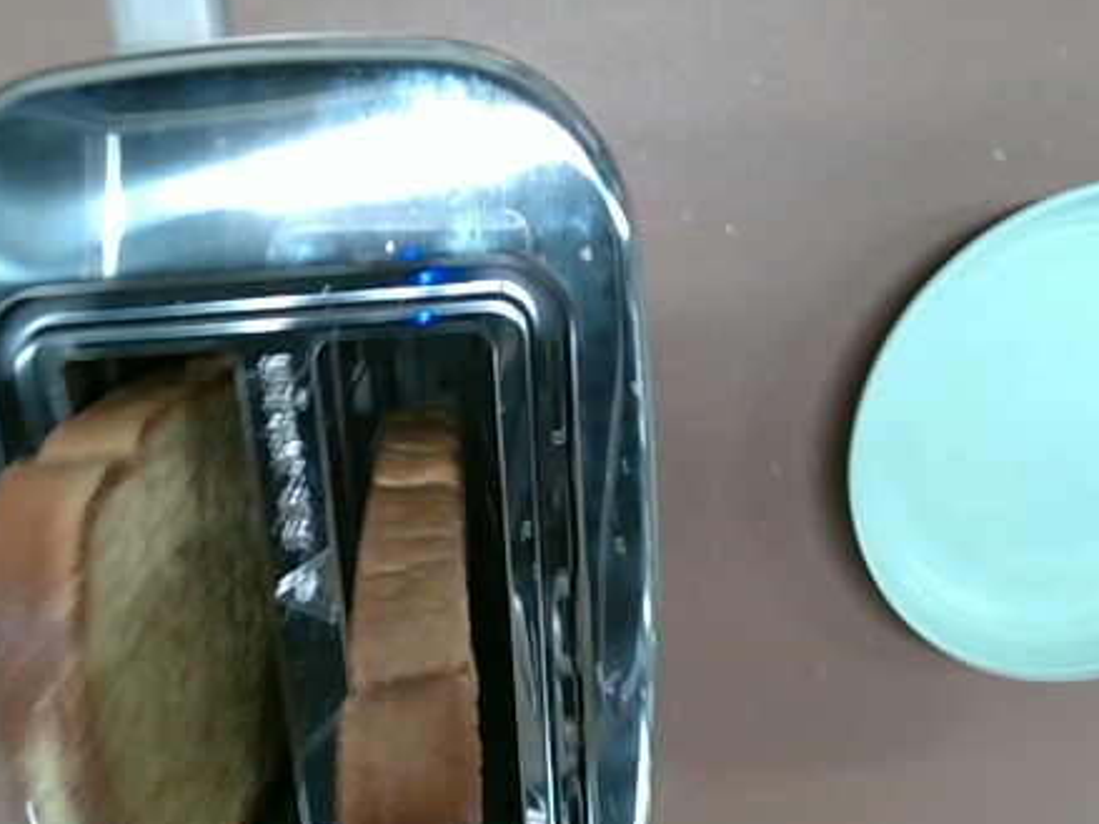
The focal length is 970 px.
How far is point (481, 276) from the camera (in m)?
0.19
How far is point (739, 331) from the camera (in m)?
0.38
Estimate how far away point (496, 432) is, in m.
0.20
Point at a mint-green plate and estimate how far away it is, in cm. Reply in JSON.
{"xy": [1057, 449], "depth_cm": 39.1}
